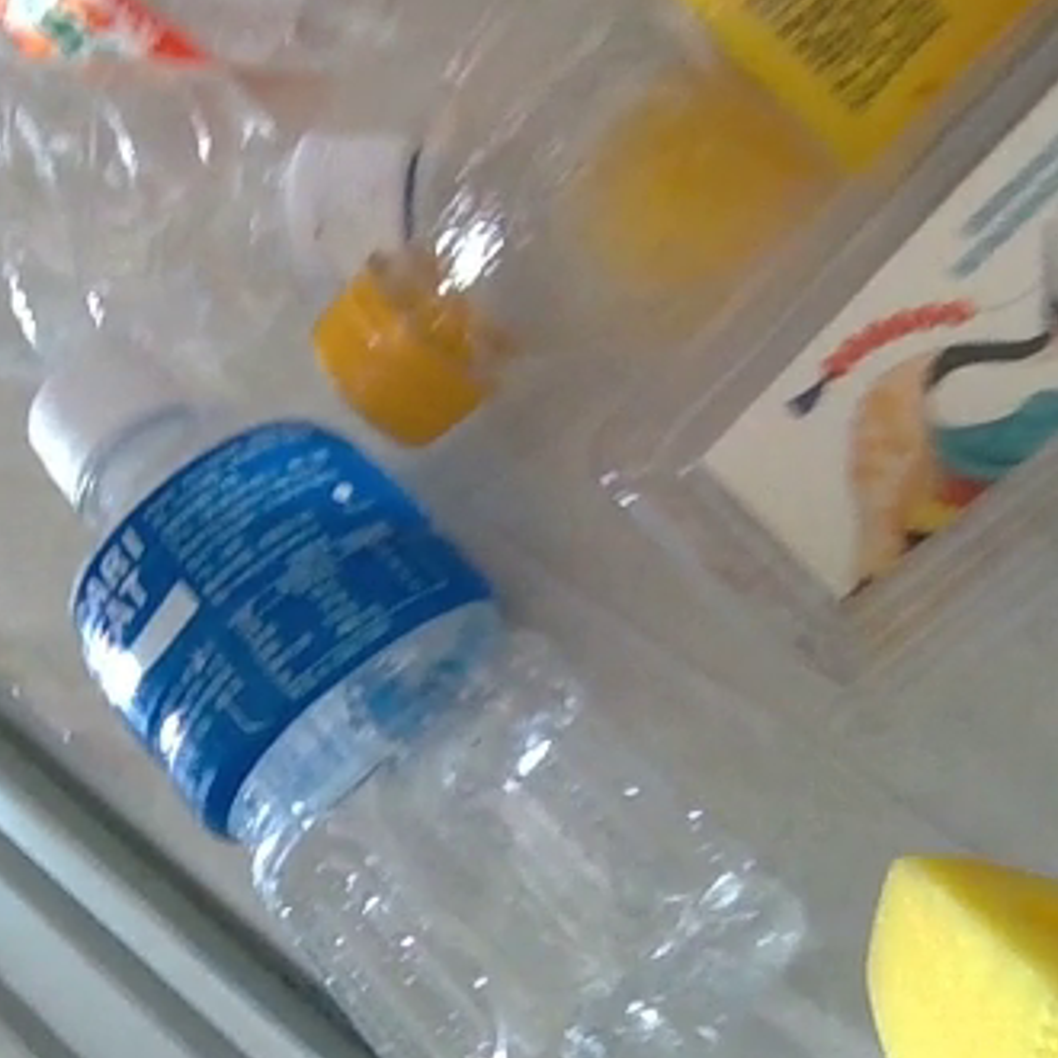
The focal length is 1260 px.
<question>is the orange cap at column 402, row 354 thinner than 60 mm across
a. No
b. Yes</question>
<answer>b.</answer>
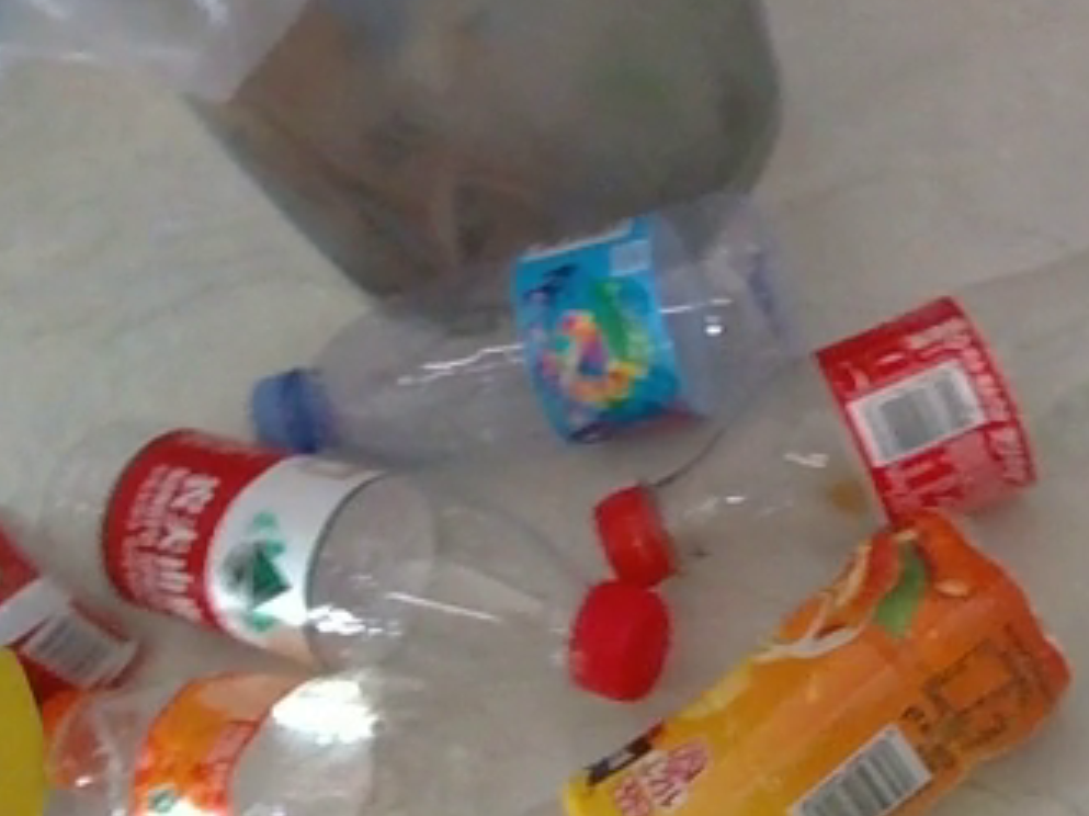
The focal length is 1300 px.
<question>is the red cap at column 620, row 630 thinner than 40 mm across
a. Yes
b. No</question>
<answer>a.</answer>
